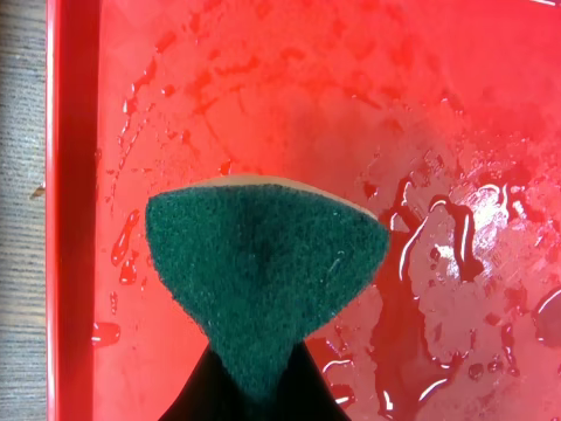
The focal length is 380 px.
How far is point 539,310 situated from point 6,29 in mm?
273

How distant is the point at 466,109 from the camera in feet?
0.578

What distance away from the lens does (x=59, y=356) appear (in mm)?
144

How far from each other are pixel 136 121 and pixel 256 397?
0.113 m

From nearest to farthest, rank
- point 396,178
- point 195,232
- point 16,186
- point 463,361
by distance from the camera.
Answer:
point 195,232, point 16,186, point 396,178, point 463,361

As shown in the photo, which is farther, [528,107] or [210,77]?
[528,107]

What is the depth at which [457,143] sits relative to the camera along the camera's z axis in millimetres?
178

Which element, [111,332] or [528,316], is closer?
[111,332]

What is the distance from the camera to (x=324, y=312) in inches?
2.94

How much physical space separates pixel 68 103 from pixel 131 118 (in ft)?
0.074

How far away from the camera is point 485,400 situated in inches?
8.28

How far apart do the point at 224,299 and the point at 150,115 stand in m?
0.099

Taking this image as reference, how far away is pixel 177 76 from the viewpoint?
5.67 inches

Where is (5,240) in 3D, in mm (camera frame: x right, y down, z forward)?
(-106, 11, 139)

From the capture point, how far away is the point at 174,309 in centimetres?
15.9

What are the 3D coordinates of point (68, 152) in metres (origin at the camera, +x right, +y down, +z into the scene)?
(-0.079, -0.021, 0.136)

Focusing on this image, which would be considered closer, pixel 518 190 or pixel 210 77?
pixel 210 77

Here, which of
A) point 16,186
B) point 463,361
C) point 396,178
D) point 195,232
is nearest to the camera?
point 195,232

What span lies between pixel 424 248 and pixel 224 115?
11.2cm

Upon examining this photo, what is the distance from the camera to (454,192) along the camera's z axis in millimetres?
182

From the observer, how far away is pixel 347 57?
0.159m

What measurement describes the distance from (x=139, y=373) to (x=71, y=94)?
0.117 metres

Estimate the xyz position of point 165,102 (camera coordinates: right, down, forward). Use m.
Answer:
(-0.045, -0.042, 0.144)
